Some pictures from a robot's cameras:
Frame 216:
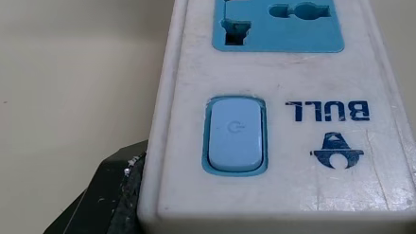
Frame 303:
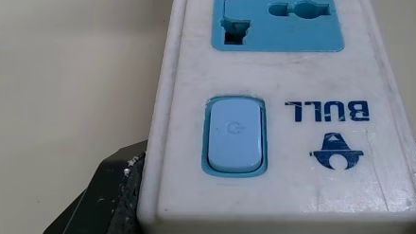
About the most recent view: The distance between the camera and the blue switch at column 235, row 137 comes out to 3.0 inches.
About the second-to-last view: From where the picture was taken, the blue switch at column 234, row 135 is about 3.0 inches away.
